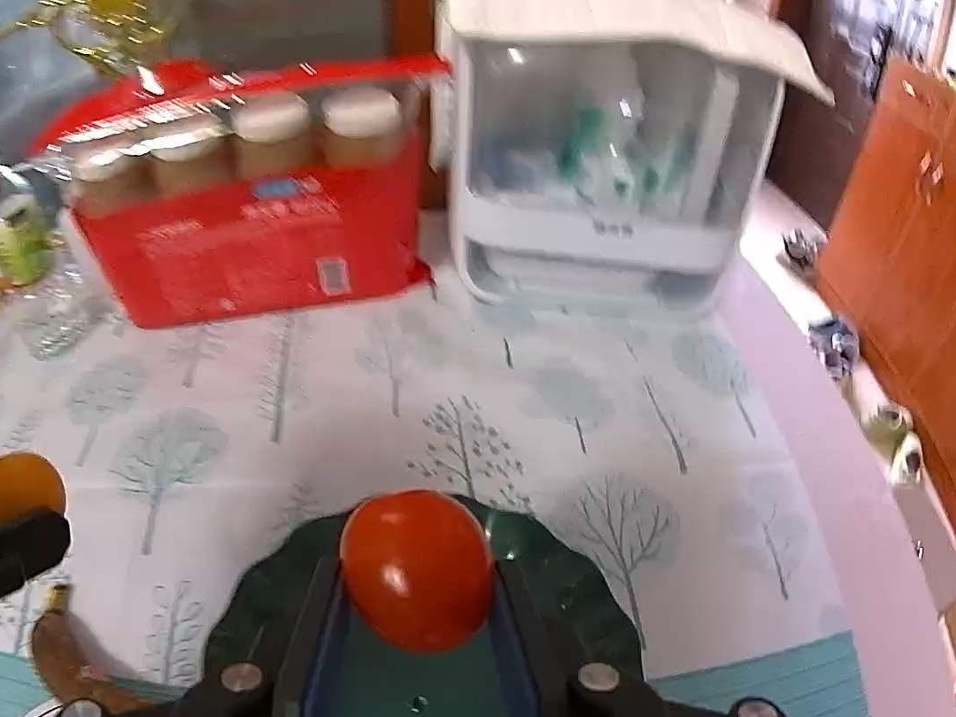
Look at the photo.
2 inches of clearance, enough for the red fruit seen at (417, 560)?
Yes

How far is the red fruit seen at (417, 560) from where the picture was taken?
4.1 inches

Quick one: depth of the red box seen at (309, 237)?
16.1 inches

